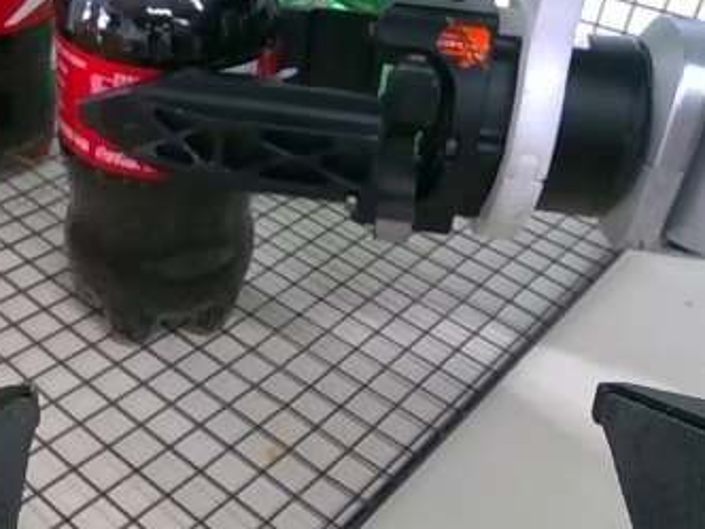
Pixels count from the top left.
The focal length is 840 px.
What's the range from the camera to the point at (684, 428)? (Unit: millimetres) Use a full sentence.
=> From the viewpoint of this photo, the point at (684, 428) is 90 millimetres away.
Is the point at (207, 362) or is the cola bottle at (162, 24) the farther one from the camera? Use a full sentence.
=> In terms of distance to the camera, between the point at (207, 362) and the cola bottle at (162, 24) the larger belongs to the point at (207, 362).
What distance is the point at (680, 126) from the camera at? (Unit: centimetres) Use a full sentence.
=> In this image, the depth of the point at (680, 126) is roughly 21.2 centimetres.
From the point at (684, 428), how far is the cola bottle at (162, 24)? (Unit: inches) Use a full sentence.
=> The point at (684, 428) and the cola bottle at (162, 24) sit about 6.4 inches from each other.
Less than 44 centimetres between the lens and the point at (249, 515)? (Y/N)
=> Y
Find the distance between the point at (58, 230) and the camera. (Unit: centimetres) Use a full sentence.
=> The z-distance from the camera to the point at (58, 230) is 31.2 centimetres.
